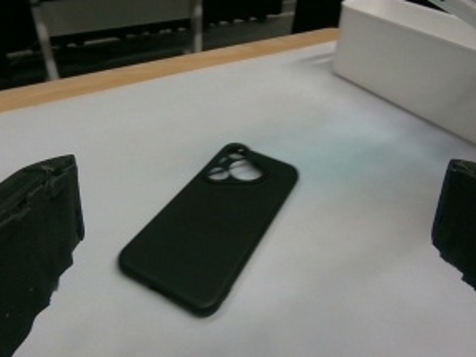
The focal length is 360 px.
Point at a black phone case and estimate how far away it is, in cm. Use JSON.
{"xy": [209, 223], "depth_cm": 26.4}
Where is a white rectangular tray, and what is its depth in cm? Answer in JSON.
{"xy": [443, 82], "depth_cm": 38.4}
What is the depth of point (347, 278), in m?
0.244
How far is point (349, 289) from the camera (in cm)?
23.7
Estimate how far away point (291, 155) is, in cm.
35.2
